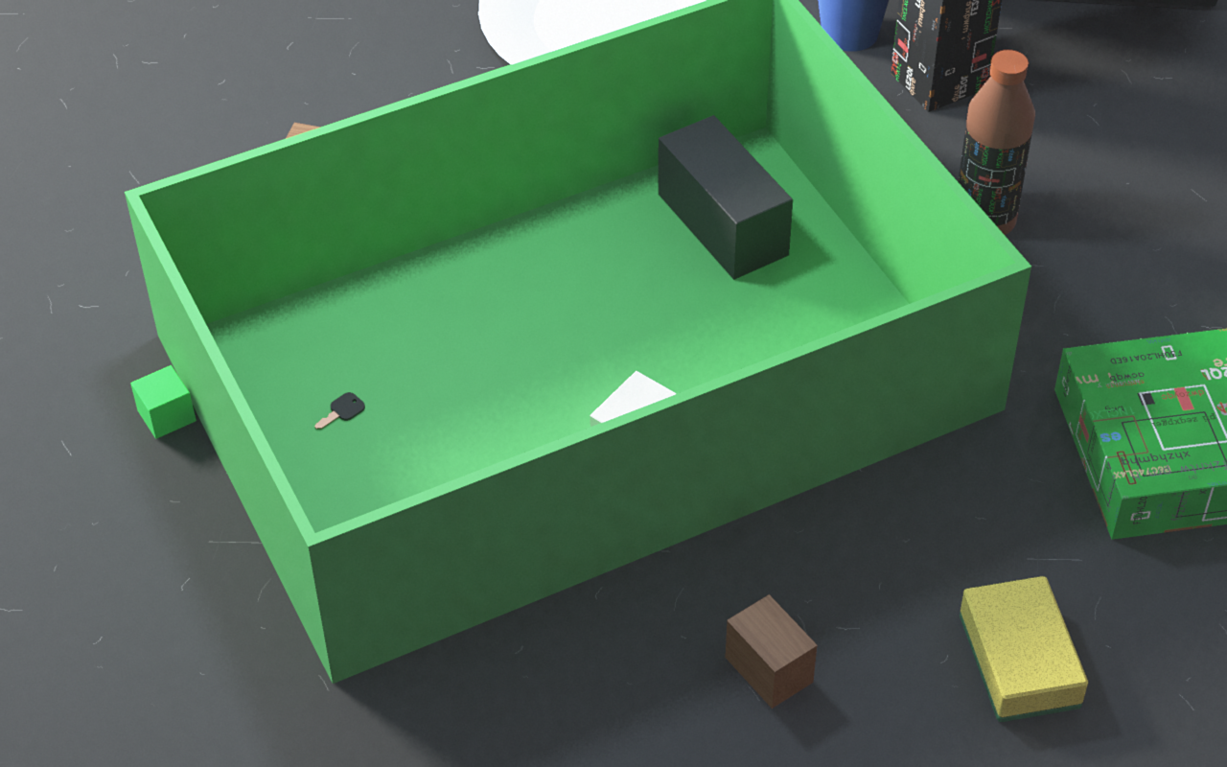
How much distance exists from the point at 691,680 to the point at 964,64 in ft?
2.317

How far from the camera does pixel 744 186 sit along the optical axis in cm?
195.2

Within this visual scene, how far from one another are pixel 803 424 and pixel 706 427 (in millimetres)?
96

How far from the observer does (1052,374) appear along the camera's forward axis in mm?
1903

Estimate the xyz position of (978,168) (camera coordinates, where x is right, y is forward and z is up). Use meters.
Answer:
(0.315, 1.955, 0.186)

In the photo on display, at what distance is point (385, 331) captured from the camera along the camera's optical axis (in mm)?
1938

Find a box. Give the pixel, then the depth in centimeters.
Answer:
(725, 197), 194.3 centimeters

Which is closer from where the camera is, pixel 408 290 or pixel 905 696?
pixel 905 696

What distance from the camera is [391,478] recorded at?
183.0 cm

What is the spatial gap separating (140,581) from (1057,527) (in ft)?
2.376

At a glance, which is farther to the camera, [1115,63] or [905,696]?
[1115,63]

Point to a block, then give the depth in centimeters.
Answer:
[163, 402], 184.2 centimeters

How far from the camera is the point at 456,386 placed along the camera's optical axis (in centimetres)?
189.5

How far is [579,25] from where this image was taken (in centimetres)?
220.3

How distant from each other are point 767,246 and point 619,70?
200 millimetres

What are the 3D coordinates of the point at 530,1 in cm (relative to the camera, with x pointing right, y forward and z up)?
(-8.2, 222.4, 37.6)

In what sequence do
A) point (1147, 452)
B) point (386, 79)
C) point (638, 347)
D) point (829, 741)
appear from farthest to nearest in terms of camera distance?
point (386, 79), point (638, 347), point (1147, 452), point (829, 741)

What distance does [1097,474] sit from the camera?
180.3cm

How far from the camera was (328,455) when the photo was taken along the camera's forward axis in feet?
6.057
